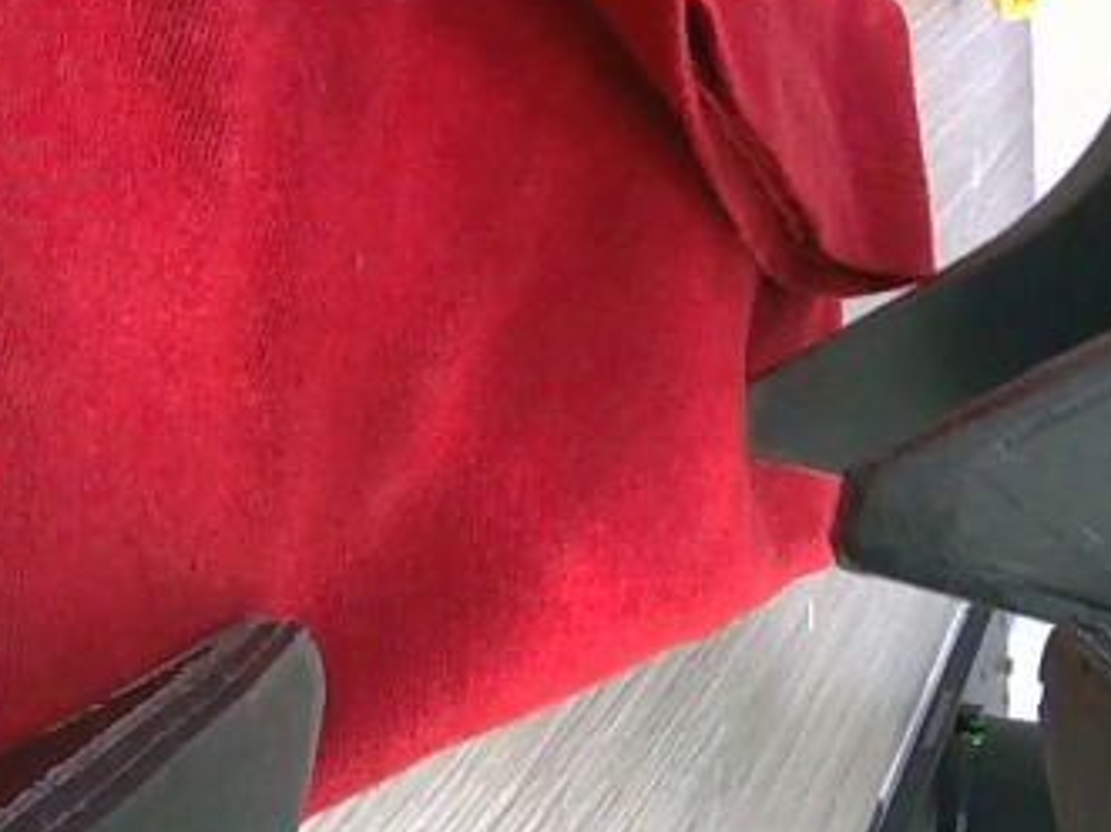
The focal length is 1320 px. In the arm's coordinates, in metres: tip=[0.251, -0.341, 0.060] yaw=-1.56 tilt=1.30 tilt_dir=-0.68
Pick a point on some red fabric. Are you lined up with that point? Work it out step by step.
Red fabric: pixel (256, 145)
Where the gripper would land if it went straight down: (424, 640)
Gap right in the picture ≈ -0.029 m
Gap up in the picture ≈ 0.054 m
Picture right, in the arm's axes = (cos(yaw), sin(yaw)) = (cos(-1.56), sin(-1.56)) = (0.011, -1.000)
Picture up, in the arm's axes = (-sin(yaw), cos(yaw)) = (1.000, 0.011)
Move = gap right × picture right + gap up × picture up = -0.029 × (0.011, -1.000) + 0.054 × (1.000, 0.011) = (0.054, 0.030) m
Goal = tip + move = (0.251, -0.341) + (0.054, 0.030) = (0.305, -0.311) m
Length of the move = √(0.054² + 0.030²) = 0.062 m
Lined up (within 0.02 m)? 0.062 ≥ 0.02, so no
